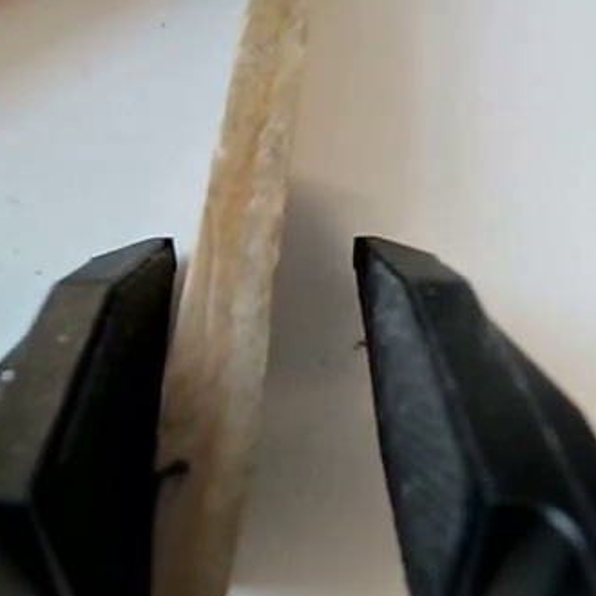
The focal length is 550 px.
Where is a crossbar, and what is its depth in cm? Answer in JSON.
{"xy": [278, 26], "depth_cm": 10.0}
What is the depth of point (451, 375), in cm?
6.0
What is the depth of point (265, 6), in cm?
10.3
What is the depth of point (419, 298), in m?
0.070
